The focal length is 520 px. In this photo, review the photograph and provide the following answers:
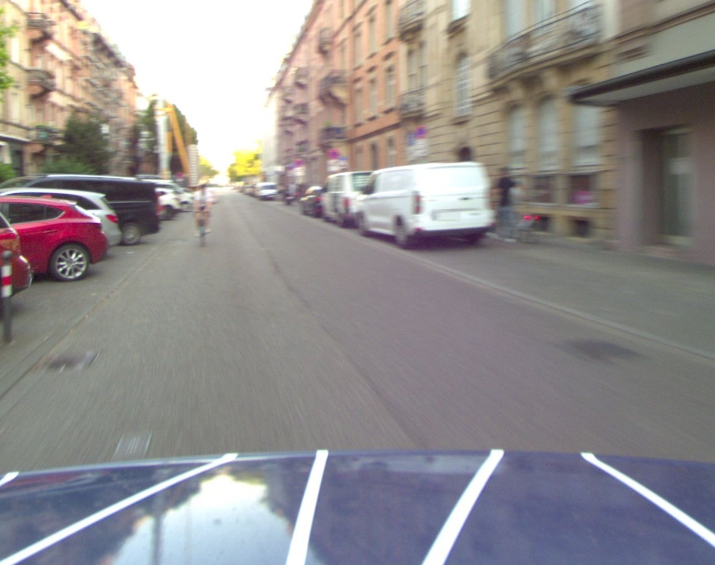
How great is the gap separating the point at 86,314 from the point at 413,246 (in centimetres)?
694

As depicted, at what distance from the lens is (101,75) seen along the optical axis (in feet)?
149

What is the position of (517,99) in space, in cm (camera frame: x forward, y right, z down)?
(1323, 416, -480)

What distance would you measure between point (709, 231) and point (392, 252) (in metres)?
5.95

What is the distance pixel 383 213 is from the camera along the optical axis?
13062 mm

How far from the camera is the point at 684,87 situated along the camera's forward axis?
8154mm

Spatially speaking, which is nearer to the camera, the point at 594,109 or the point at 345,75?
the point at 594,109

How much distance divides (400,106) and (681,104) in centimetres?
1351

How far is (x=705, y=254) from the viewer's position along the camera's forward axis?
350 inches

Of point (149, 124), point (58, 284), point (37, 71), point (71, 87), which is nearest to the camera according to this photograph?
point (58, 284)

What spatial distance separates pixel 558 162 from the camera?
41.8 feet

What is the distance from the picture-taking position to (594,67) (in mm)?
10780

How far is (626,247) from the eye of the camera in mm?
10568

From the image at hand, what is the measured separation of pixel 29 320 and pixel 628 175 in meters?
10.5

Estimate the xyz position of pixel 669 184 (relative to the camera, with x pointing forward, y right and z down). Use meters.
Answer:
(10.16, 5.95, -1.94)

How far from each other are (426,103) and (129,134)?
179ft

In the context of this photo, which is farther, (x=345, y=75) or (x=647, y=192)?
(x=345, y=75)

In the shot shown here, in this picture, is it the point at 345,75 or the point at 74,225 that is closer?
the point at 74,225

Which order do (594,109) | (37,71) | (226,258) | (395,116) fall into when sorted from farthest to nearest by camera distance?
(37,71) > (395,116) > (226,258) > (594,109)

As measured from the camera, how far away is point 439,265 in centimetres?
1035

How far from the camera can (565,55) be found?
11086mm

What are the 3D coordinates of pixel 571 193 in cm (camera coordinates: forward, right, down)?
(1225, 494, -214)

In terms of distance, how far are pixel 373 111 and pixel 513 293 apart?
2154cm
